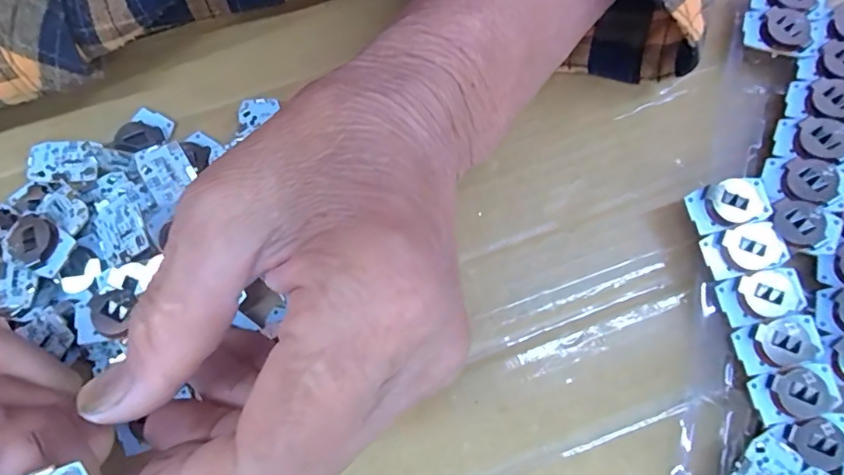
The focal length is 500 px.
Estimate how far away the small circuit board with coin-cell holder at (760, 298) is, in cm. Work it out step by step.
Endpoints: (719, 306), (801, 285)
Actual span ≈ 3.1 cm
Span in the image = sqrt((801 - 719)^2 + (306 - 285)^2) = 85 px
Depth = focal length * actual span / span in the image = 500 * 3.1 / 85 = 18.2 cm
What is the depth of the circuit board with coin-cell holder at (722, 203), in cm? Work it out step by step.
Endpoints: (688, 214), (766, 193)
Actual span ≈ 3.1 cm
Span in the image = sqrt((766 - 688)^2 + (214 - 193)^2) = 81 px
Depth = focal length * actual span / span in the image = 500 * 3.1 / 81 = 19.1 cm
